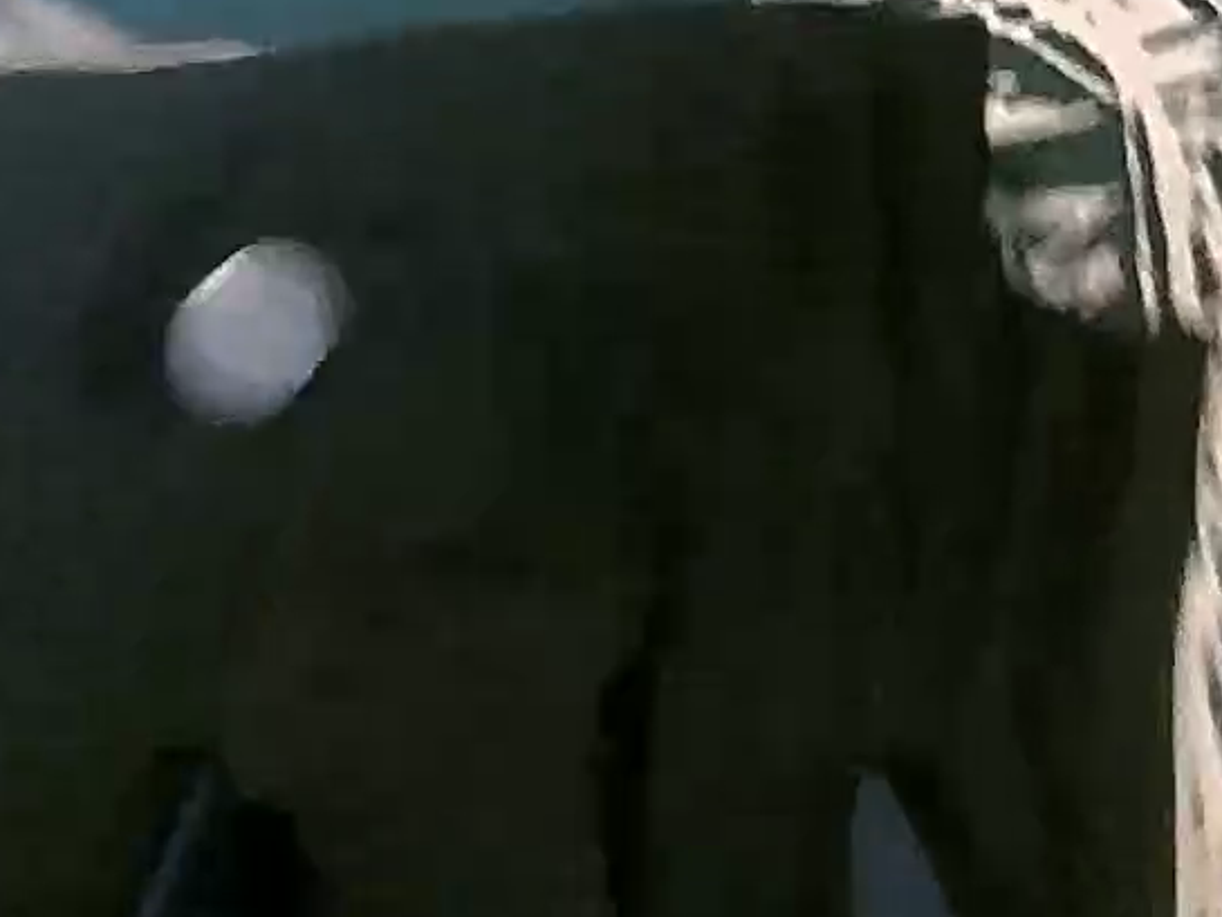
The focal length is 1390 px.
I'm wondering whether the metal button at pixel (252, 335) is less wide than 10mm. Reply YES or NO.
NO
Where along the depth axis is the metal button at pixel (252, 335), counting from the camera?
Its depth is about 139mm.
